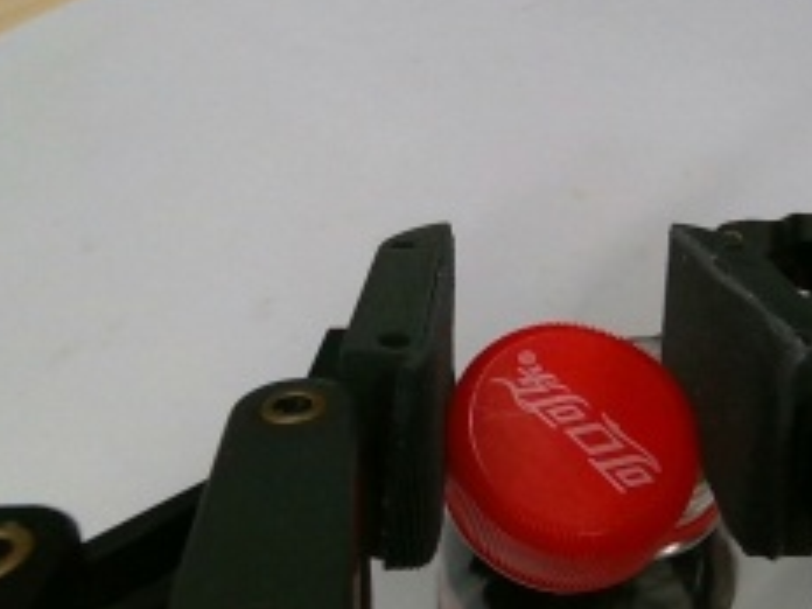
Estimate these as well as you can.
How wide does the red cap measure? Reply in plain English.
Just about 3 cm.

